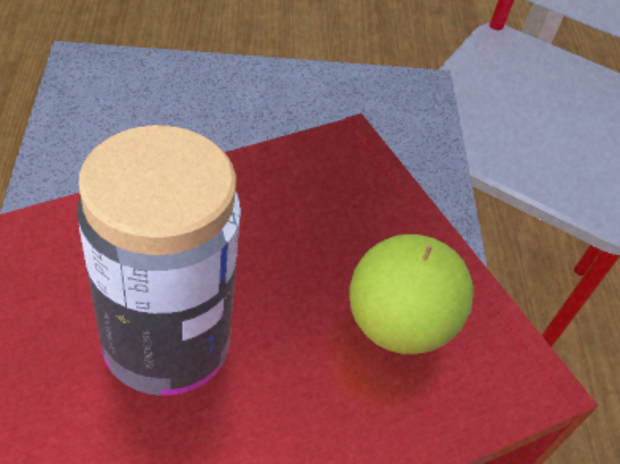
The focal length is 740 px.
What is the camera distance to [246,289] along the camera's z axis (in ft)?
1.47

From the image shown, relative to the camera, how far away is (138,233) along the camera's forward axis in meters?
0.29

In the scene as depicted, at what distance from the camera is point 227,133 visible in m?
0.89

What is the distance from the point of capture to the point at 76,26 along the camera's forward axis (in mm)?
2142

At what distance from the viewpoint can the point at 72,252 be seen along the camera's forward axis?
1.469 ft
